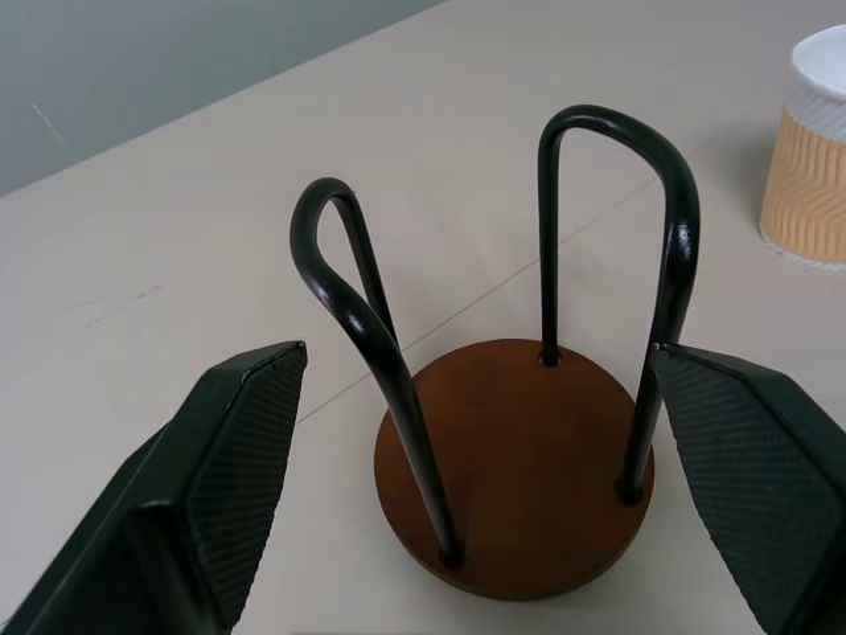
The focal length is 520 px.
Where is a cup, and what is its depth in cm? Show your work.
Position in the image: (803, 214)
Edge pixels: (803, 41), (803, 261)
Size in the image = 261 − 41 = 220 px
Real size ≈ 10.1 cm
Depth = focal length × real size / size in the image = 520 × 10.1 / 220 = 23.9 cm
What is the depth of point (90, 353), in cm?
32.1
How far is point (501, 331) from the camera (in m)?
0.259
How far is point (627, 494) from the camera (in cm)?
17.6
